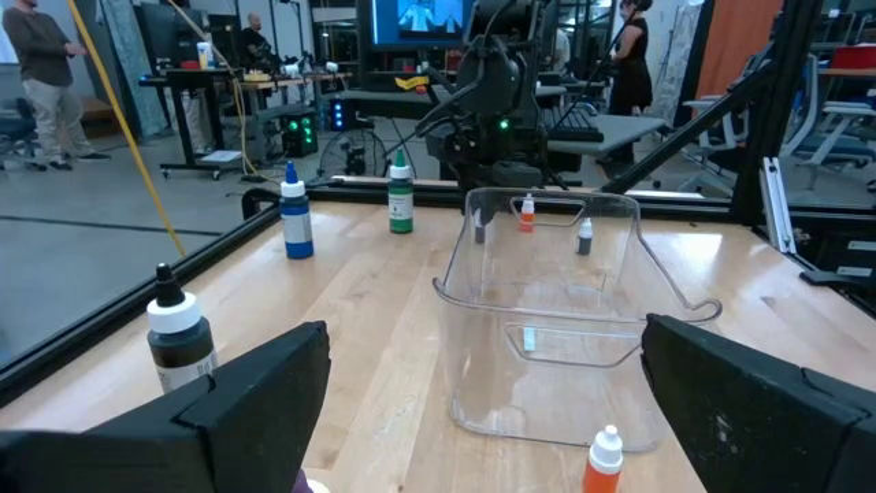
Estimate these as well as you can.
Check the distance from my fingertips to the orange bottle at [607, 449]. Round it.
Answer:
About 17 centimetres
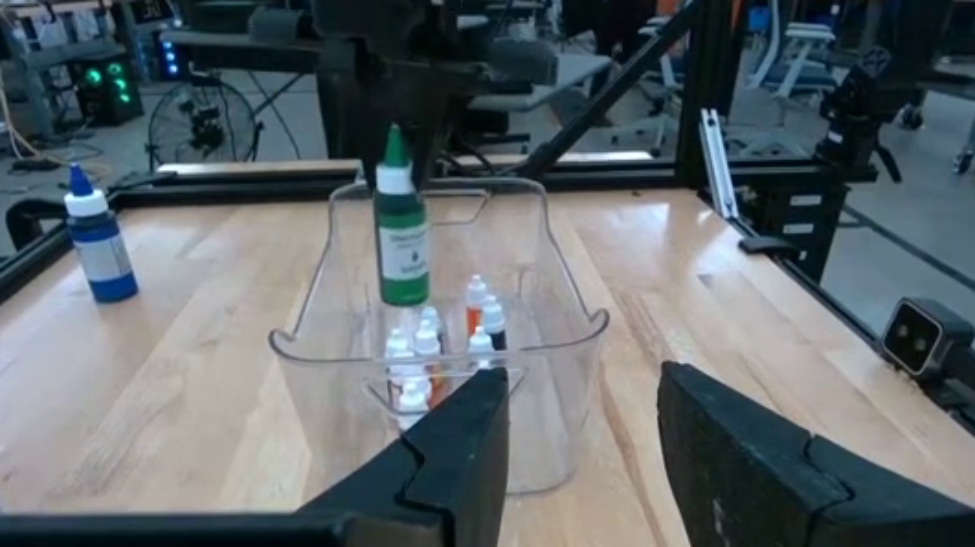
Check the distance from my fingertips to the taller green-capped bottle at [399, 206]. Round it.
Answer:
About 28 centimetres
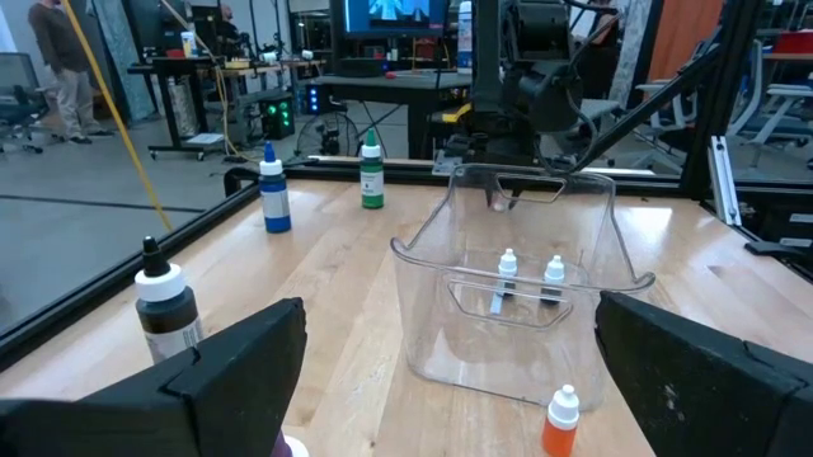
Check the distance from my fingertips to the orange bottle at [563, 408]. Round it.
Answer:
About 17 centimetres
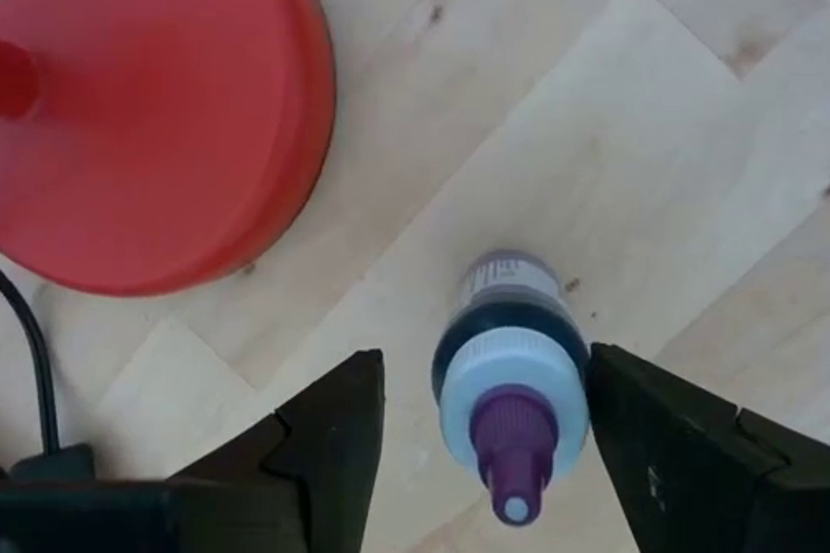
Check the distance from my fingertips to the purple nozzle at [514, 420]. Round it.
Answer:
About 2 centimetres
